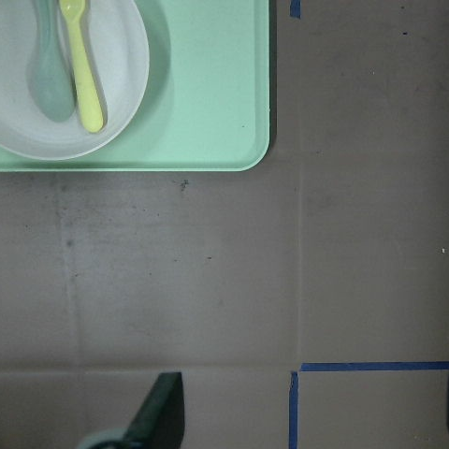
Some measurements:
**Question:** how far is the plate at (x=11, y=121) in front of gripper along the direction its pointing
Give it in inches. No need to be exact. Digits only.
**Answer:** 11

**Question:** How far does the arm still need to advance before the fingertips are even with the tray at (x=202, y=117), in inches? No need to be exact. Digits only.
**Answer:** 11

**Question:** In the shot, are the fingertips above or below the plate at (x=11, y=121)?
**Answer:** below

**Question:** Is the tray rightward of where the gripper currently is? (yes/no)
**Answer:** no

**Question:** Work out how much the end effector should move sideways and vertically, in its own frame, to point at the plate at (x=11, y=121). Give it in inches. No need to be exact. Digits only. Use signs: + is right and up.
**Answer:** (-11, +5)

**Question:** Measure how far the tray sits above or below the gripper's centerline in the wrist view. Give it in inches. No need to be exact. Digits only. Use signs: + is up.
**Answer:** +5

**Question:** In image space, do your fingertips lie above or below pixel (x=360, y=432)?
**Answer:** above

